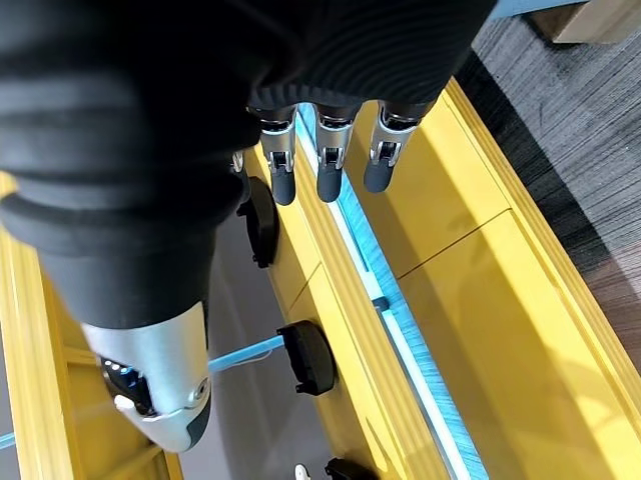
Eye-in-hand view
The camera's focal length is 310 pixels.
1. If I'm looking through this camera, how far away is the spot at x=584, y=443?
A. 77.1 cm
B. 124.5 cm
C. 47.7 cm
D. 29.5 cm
C
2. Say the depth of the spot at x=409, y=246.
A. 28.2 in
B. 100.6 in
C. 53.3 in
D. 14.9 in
A
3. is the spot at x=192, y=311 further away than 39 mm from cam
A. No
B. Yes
B
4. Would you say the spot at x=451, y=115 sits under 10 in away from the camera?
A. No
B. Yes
A
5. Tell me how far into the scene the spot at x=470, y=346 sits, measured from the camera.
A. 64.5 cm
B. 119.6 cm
A
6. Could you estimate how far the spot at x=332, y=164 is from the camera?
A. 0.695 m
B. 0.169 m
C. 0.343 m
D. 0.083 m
B
